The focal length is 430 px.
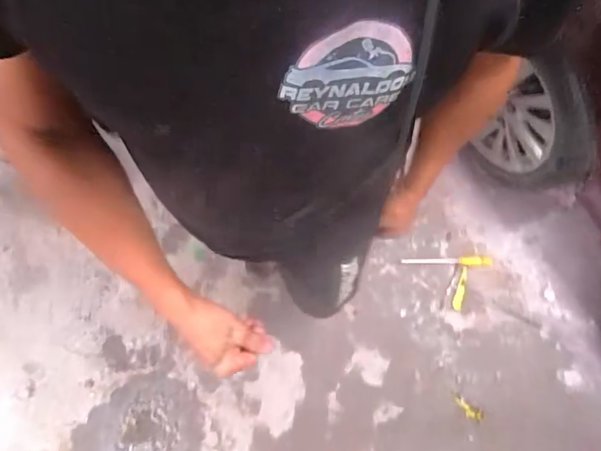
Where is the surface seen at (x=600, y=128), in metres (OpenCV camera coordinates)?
(0.633, -0.205, 0.916)

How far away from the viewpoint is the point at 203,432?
4.131ft

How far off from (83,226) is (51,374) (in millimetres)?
1146

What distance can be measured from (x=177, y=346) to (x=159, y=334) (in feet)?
0.22

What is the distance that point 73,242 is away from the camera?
141.3 cm

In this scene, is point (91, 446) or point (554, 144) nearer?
point (554, 144)

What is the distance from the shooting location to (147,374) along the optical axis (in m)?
1.31

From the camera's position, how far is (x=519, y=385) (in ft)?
4.16

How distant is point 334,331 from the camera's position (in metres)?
1.32

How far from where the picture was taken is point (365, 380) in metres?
1.29

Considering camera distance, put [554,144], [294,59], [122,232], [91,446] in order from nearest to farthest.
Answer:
[294,59] → [122,232] → [554,144] → [91,446]

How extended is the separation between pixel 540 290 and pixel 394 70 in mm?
1318

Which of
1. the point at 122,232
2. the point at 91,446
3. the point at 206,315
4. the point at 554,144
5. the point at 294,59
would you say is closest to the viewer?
the point at 294,59

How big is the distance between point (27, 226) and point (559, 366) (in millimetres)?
1711

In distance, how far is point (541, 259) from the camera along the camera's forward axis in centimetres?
136.8

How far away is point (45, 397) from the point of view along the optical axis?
1292 mm

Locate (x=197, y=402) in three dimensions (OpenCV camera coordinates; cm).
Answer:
(-30.7, 52.8, 128.6)

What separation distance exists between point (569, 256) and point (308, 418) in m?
0.95

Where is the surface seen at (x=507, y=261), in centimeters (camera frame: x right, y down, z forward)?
(64.9, 11.3, 136.5)

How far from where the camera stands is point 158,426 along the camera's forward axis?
1.27 m

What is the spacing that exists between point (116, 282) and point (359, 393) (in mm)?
841

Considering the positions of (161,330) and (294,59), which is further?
(161,330)
